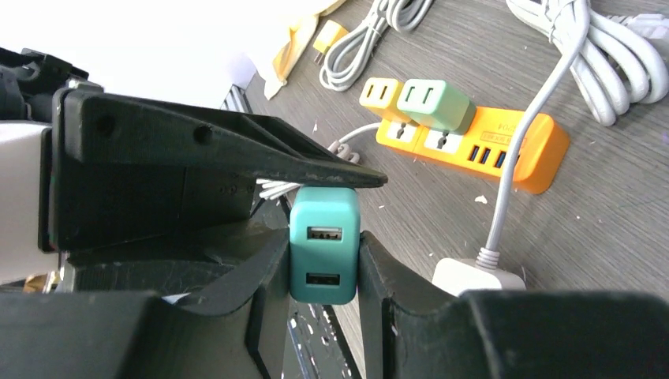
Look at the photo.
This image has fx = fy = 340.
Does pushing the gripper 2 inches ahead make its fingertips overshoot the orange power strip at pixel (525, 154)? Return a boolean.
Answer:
False
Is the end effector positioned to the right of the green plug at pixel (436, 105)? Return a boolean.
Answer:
False
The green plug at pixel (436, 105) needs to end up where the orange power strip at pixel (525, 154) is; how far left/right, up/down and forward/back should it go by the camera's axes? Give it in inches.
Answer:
right 2.2, down 1.4, back 0.4
